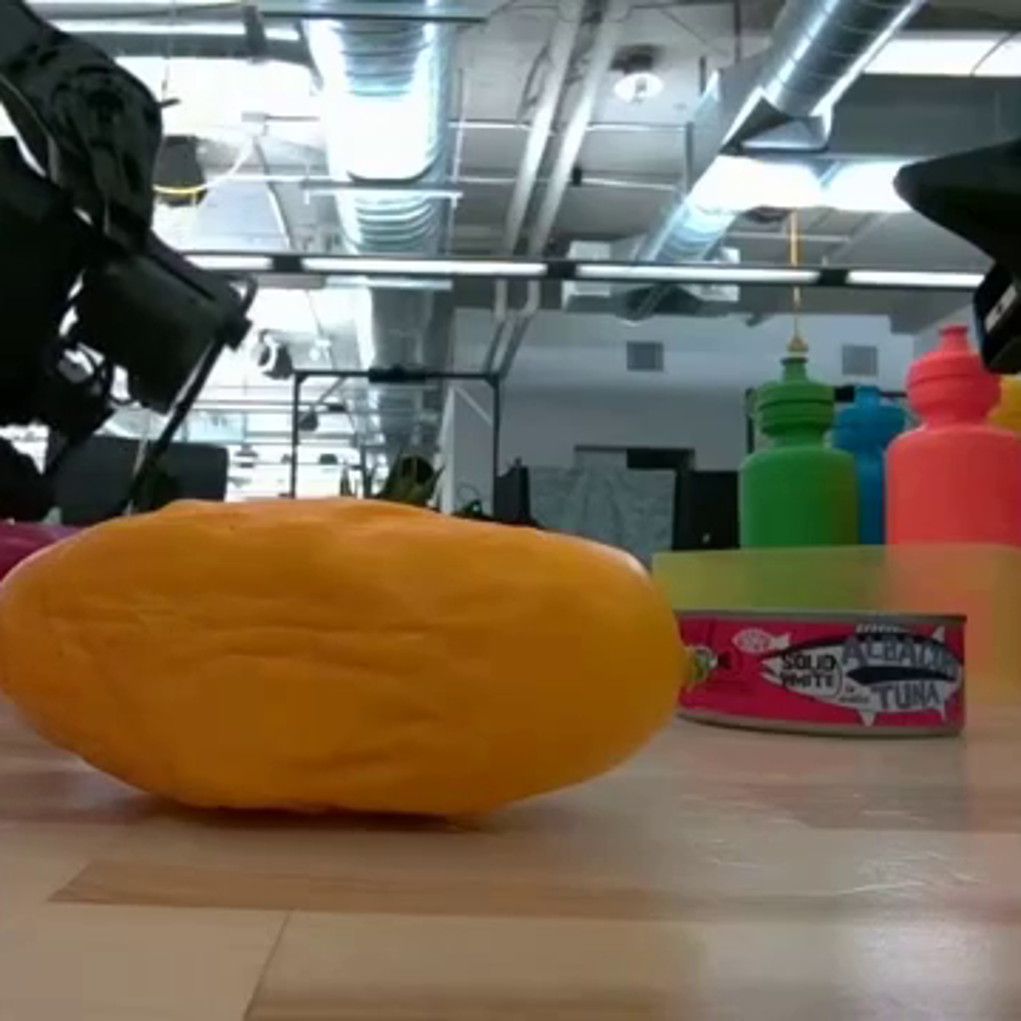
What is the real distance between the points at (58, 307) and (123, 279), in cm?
4.7
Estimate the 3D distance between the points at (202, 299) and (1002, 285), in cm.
41.1
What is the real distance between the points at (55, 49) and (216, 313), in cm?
14.9
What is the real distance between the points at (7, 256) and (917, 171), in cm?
41.5
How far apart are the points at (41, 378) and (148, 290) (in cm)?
8.5
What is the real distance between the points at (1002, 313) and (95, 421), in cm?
48.2
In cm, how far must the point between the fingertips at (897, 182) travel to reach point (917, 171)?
0.8
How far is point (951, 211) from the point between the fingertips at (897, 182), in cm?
2.6
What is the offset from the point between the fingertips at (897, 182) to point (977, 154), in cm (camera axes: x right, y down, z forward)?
2.8, -0.8, -1.1
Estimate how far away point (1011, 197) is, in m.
0.382
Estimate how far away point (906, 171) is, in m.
0.405
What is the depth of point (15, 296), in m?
0.451
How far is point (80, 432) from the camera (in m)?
0.531
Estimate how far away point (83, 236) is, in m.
0.452
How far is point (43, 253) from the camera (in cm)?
44.5
